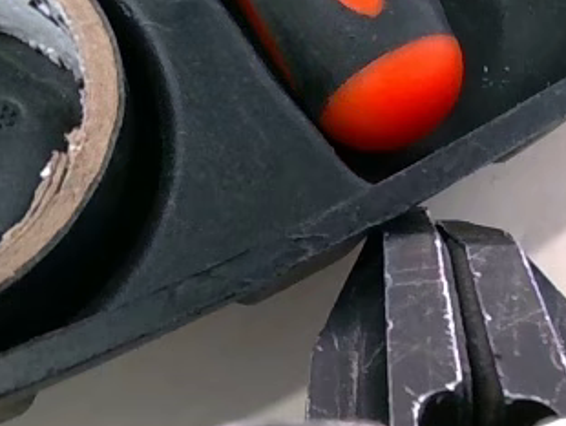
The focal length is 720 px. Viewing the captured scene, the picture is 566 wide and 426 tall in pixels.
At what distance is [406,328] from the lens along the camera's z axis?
6.9cm

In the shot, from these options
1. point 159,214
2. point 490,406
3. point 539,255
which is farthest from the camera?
point 539,255

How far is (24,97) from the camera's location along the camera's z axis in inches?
4.06

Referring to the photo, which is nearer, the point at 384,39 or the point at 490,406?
the point at 490,406

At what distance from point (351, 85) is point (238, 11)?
0.020 metres

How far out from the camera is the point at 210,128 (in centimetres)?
8.9

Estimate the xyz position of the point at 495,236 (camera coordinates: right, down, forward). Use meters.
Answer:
(0.027, 0.003, 0.088)

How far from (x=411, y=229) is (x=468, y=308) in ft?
0.056

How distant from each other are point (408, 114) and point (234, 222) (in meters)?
0.033

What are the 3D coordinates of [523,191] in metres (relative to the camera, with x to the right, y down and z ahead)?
(0.042, -0.004, 0.121)

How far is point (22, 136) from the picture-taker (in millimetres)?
97

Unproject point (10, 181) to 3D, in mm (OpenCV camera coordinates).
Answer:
(-32, -4, 91)

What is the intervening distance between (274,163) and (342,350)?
0.085ft

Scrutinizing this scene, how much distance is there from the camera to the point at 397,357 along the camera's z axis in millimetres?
66

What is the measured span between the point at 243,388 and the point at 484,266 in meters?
0.044

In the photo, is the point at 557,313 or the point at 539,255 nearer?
the point at 557,313

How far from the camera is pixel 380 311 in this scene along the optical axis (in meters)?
0.076

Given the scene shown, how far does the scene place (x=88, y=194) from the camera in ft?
0.258

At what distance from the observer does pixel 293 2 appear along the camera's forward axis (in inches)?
3.96

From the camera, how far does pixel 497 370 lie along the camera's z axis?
0.064m

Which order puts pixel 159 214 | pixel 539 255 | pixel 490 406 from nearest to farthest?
pixel 490 406, pixel 159 214, pixel 539 255

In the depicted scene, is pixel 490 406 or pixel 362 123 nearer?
pixel 490 406

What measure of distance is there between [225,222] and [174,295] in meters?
0.010
